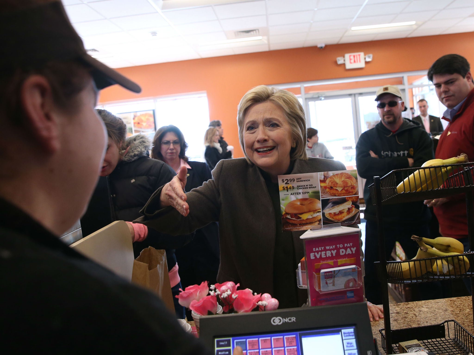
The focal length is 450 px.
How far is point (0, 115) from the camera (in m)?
0.58
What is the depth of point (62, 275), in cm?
53.8
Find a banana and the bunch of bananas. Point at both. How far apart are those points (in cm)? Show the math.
Banana: at (430, 175), depth: about 114.5 cm
Bunch of bananas: at (433, 264), depth: about 113.0 cm
Gap in the image plane: about 22.2 cm
Depth gap = 114.5 - 113.0 = 1.5 cm
Distance = sqrt(gap in the image plane^2 + depth gap^2) = sqrt(22.2^2 + 1.5^2) = 22.3 cm
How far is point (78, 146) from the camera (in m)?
0.65
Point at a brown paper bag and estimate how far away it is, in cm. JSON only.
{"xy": [153, 274], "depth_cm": 121.8}
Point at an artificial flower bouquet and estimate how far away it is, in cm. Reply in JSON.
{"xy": [224, 298], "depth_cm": 103.3}
